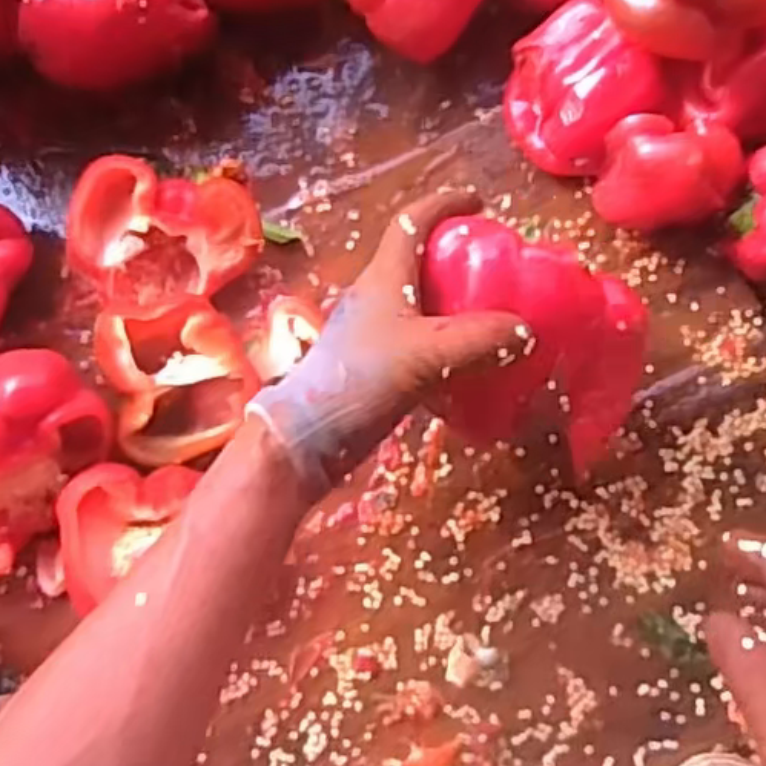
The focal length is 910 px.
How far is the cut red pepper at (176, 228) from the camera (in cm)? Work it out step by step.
Endpoints: (65, 238), (263, 238)
Real size ≈ 11.6 cm
Size in the image = 263 − 65 = 198 px
Depth = focal length × real size / size in the image = 910 × 11.6 / 198 = 53.3 cm
